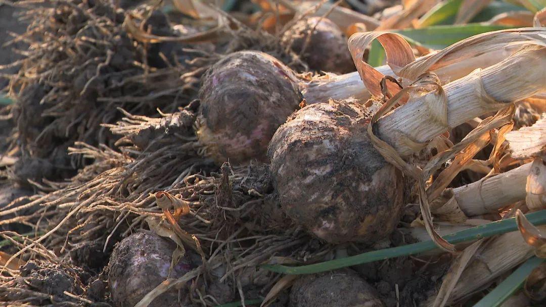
The curled dry leaf at (402, 163) is how far from the camera (inches)?
=> About 11.3 inches.
Find the distance between the dried garlic leaf at (393, 58) and the camera. (Unit: inches)
=> About 12.7 inches.
whether the surface at (420, 103) is farther from the viewer than the surface at (122, 40)
Write 1 for yes and 0 for no.
=> 0
Can you measure the surface at (247, 112) to the surface at (122, 40) (inches)?
=> About 4.8 inches.
